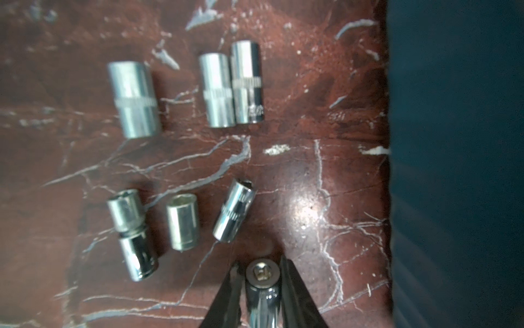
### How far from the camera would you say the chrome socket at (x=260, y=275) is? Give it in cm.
Roughly 9.0 centimetres.

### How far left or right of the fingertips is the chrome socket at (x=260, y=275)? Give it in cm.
Roughly 0.1 centimetres left for the chrome socket at (x=260, y=275).

